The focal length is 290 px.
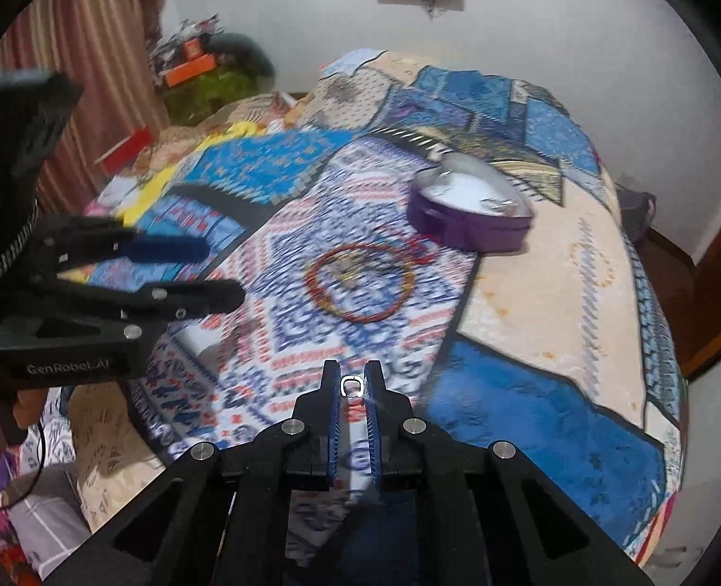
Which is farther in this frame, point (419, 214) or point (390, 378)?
point (419, 214)

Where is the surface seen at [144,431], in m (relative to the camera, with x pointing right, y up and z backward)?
(-0.103, -0.066, -0.099)

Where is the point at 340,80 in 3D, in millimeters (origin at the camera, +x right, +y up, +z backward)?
(-40, 510, -559)

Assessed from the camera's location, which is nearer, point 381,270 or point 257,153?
point 381,270

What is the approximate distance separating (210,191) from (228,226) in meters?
0.060

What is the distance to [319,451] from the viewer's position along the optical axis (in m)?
0.070

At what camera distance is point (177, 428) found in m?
0.103

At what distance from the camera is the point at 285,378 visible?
0.135m

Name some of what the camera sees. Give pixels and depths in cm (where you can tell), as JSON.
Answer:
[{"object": "curtain", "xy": [97, 58]}, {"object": "small silver ring", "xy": [351, 387]}, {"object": "box", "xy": [471, 211], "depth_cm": 17.8}]

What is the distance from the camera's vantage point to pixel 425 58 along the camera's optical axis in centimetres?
105.9

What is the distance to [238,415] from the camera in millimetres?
119

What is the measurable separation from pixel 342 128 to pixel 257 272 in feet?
1.546

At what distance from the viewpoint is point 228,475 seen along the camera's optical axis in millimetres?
59

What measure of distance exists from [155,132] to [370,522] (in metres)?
2.082

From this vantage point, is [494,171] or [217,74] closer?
[494,171]

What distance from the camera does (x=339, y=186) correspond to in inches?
9.59

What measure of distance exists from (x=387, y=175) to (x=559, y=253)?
0.169m

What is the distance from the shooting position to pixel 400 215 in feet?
0.729
